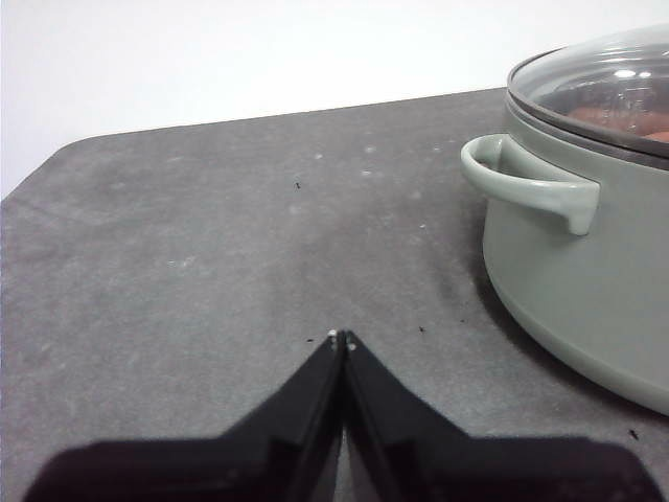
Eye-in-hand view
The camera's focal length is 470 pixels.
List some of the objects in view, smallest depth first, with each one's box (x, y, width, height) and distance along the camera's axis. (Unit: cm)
1. light green pot: [462, 98, 207, 316]; 21.5 cm
2. glass pot lid: [508, 24, 161, 134]; 32.1 cm

